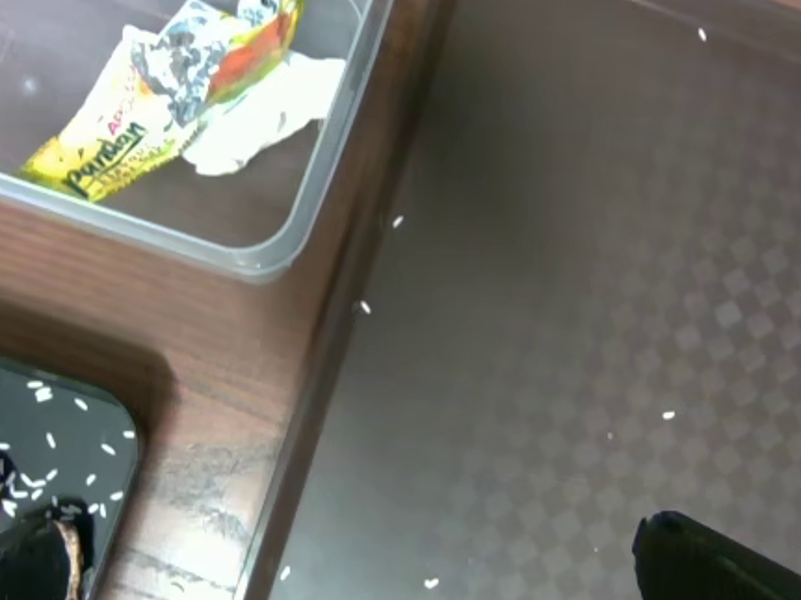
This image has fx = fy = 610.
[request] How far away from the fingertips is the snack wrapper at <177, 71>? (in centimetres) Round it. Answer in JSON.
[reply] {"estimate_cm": 23}
